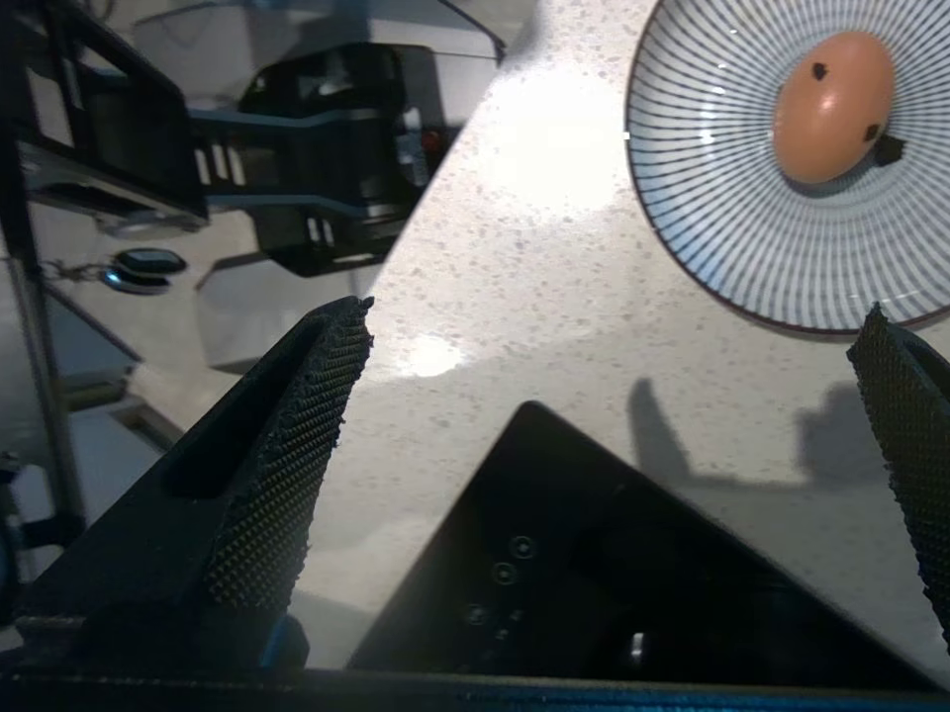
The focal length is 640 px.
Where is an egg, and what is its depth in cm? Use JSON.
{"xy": [836, 92], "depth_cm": 23.7}
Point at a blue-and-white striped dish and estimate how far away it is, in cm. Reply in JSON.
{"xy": [910, 233], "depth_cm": 26.3}
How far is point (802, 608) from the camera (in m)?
0.305
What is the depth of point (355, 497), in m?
0.359
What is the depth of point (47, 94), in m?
0.497
